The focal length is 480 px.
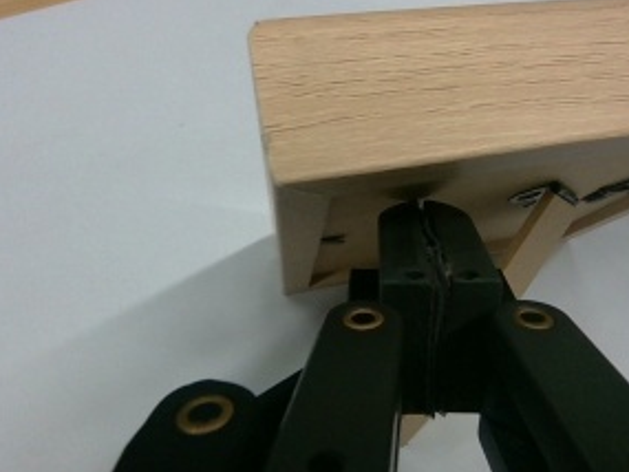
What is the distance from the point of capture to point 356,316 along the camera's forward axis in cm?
6.8

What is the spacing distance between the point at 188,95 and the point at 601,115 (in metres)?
0.221

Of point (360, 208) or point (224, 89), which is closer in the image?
point (360, 208)

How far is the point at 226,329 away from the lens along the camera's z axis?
174 millimetres

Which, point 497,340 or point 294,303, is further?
point 294,303

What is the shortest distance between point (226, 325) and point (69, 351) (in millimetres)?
51

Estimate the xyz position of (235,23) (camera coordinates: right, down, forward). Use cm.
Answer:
(-4.7, -12.8, 29.3)

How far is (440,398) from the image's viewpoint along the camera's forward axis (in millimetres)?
76

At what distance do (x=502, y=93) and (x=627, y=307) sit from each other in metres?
0.149

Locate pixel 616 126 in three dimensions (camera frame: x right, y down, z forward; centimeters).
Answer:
(4.4, -1.6, 6.4)

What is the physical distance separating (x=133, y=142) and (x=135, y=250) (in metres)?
0.063

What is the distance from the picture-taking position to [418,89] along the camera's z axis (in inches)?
2.54

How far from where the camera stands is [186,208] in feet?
0.680

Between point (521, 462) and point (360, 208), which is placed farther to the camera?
point (360, 208)

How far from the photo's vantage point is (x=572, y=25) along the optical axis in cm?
7.0

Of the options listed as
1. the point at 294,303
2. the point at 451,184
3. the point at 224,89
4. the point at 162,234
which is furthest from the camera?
the point at 224,89

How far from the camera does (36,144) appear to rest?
0.232 m

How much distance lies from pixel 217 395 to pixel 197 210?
0.501 feet

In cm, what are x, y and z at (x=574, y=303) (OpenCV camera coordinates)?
(9.9, 2.6, 17.2)

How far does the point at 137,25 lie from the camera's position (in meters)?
0.292

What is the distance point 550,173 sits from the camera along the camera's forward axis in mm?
86

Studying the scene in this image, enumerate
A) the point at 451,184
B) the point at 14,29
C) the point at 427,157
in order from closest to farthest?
the point at 427,157 → the point at 451,184 → the point at 14,29

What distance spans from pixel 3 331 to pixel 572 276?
0.208 metres
